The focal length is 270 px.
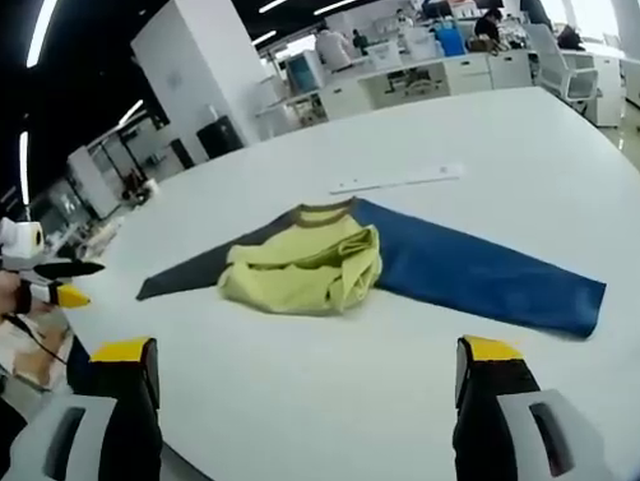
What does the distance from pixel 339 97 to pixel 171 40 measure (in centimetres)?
208.0

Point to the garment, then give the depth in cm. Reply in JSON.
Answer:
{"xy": [324, 264], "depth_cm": 41.8}

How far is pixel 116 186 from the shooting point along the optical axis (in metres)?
5.035

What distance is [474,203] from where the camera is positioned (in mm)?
394

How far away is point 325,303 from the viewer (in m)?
0.346

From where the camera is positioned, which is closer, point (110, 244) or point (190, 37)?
point (110, 244)

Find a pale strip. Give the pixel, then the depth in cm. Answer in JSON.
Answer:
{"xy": [398, 179], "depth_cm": 53.8}

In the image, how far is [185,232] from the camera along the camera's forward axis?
30.05 inches

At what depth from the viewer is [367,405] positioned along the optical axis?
0.778 feet

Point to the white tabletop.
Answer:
(541, 158)

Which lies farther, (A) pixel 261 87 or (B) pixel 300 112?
(B) pixel 300 112

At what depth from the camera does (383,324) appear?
307 mm

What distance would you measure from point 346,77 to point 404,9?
163.78 inches

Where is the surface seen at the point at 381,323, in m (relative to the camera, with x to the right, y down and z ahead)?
(0.075, 0.100, 0.309)

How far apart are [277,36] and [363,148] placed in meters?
5.948

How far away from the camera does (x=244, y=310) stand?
41.3 centimetres

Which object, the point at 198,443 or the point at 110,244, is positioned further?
the point at 110,244

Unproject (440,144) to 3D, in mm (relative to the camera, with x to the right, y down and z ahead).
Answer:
(296, -227, 582)

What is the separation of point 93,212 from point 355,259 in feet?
22.622

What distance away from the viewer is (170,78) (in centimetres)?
242.4
